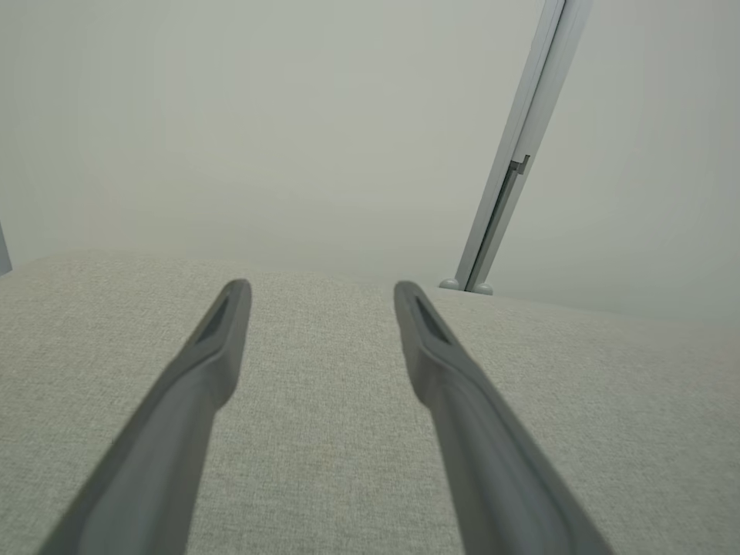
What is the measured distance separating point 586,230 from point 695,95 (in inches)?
10.80

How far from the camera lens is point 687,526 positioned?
0.246 meters

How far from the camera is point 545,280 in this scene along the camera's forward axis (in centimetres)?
81.0

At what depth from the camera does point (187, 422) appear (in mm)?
66

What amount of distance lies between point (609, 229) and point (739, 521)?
23.75 inches

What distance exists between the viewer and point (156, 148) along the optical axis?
658mm

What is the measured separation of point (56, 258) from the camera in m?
0.408

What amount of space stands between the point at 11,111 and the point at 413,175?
766 mm

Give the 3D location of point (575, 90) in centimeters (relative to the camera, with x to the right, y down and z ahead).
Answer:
(34.0, -31.1, 63.8)

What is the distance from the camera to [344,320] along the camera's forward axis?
373 millimetres

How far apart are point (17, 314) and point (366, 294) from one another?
336 mm

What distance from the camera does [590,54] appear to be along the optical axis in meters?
0.612

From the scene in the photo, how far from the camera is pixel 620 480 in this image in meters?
0.266

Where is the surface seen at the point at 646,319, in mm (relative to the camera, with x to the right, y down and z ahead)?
(364, 55, 526)

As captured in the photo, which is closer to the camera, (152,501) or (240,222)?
(152,501)

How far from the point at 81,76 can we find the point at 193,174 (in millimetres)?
250

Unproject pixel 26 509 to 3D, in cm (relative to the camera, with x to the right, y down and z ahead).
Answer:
(-17.3, 11.8, 17.1)

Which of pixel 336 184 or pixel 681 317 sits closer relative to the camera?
pixel 336 184

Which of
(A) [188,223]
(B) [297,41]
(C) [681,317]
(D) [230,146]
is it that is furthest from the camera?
(C) [681,317]

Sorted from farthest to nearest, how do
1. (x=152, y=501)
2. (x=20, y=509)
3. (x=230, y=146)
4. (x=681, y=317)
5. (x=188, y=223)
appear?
(x=681, y=317), (x=188, y=223), (x=230, y=146), (x=20, y=509), (x=152, y=501)

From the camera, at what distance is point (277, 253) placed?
766 millimetres

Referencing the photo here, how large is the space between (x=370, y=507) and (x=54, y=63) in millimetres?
834
